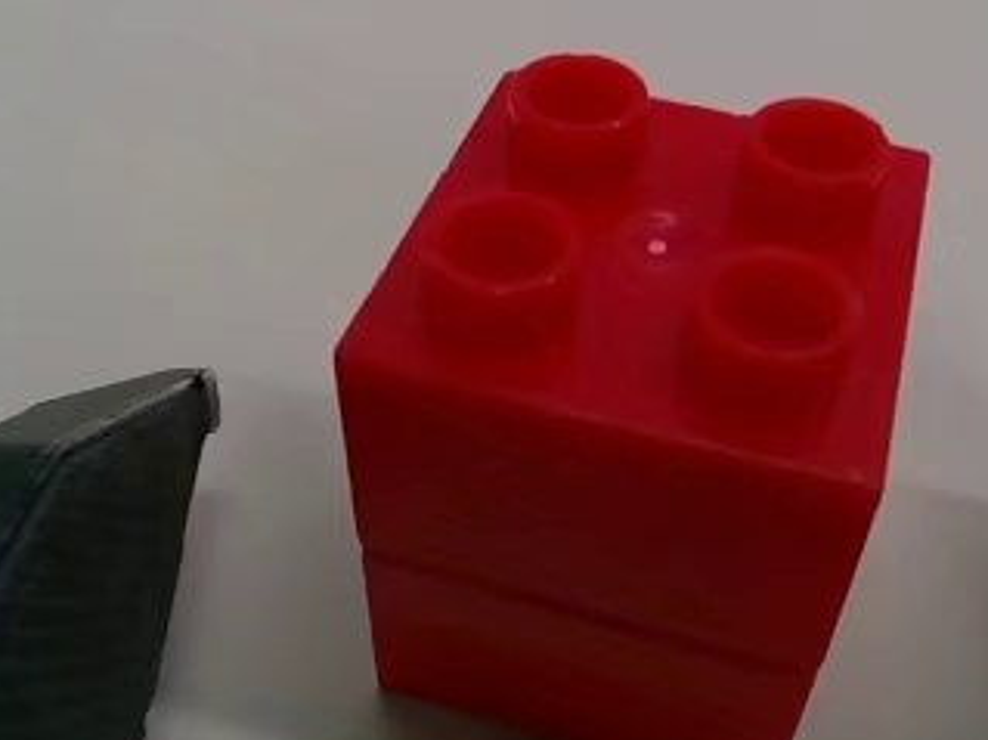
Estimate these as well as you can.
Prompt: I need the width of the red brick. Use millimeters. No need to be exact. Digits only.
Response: 32

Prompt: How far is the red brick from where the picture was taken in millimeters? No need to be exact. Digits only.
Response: 68

